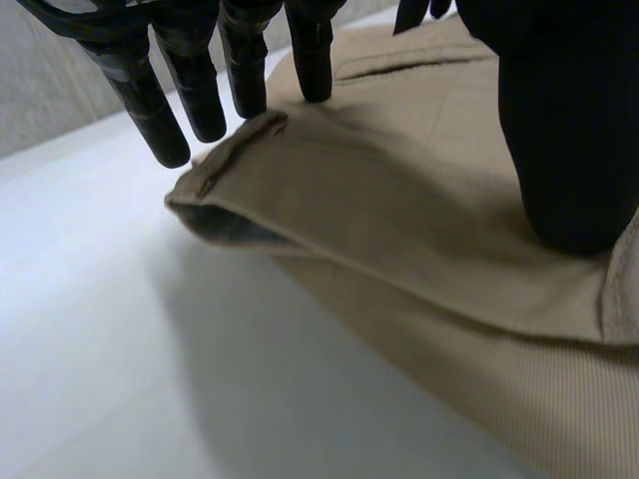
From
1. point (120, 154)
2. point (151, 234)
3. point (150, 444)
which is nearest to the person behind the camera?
point (150, 444)

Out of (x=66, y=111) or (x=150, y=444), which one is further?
(x=66, y=111)

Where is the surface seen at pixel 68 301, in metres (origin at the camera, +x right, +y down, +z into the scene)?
(-0.183, 0.043, 0.282)

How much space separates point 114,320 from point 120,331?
12 mm

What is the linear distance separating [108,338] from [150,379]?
0.050m

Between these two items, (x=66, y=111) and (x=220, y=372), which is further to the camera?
(x=66, y=111)

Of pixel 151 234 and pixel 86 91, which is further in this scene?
pixel 86 91

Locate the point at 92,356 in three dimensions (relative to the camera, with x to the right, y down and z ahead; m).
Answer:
(-0.143, 0.071, 0.243)

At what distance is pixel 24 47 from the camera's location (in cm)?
44.9

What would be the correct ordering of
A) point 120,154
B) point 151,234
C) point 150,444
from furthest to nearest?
point 120,154, point 151,234, point 150,444

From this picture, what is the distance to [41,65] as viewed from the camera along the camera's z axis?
18.45 inches

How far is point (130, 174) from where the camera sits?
0.410 m

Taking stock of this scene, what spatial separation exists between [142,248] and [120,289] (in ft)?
0.134

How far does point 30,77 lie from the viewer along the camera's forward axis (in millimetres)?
468

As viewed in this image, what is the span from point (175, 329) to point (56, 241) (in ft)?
0.570

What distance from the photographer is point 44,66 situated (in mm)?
471

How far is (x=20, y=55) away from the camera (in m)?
0.452

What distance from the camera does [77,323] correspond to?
10.44 inches

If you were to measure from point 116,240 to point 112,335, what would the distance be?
0.102 m

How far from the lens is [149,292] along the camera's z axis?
0.910ft

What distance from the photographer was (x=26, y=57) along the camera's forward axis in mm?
456

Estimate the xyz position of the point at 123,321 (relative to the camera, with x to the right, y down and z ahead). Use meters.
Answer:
(-0.132, 0.053, 0.261)
